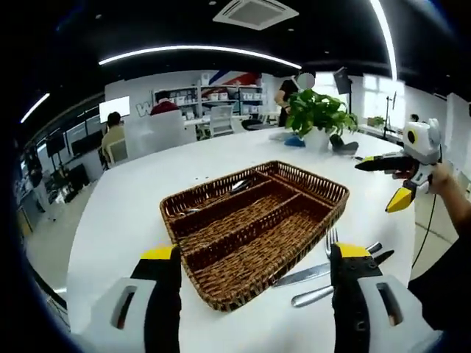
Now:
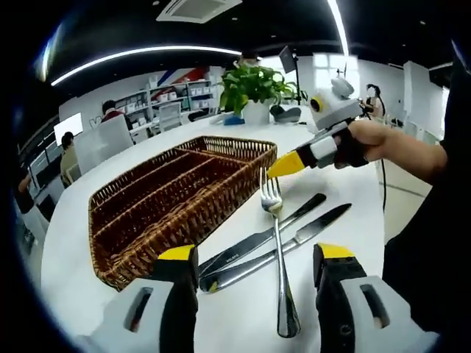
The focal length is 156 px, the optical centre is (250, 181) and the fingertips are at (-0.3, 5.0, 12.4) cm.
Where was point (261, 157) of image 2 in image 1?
[340, 203]
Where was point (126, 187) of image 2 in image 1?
[211, 205]
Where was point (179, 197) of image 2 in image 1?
[268, 225]
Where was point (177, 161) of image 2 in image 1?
[260, 186]
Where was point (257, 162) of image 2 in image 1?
[337, 208]
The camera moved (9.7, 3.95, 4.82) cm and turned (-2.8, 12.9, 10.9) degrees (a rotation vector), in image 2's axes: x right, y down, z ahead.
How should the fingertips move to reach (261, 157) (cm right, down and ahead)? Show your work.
Same point in image 1: (340, 203)
Lens distortion: too large to triangulate
Depth by eye ≈ 24.4 cm
Right of the camera = (x - centre x) × depth / focal length = (261 - 250) × 24.4 / 156 = 1.7 cm
Down from the camera = (y - centre y) × depth / focal length = (157 - 181) × 24.4 / 156 = -3.8 cm
From the fingertips = (right, down, depth) - fingertips = (1.7, -3.8, 24.4) - (-0.3, 5.0, 12.4) = (2.0, -8.8, 12.0) cm
Between the fingers? no
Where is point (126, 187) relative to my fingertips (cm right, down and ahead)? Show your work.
Same point in image 1: (211, 205)
Lens distortion: too large to triangulate
Depth by eye ≈ 21.0 cm
Right of the camera ≈ -22.0 cm
Down from the camera ≈ 1.2 cm
From the fingertips = (right, down, depth) - fingertips = (-22.0, 1.2, 21.0) - (-0.3, 5.0, 12.4) = (-21.7, -3.8, 8.6) cm
Between the fingers? no
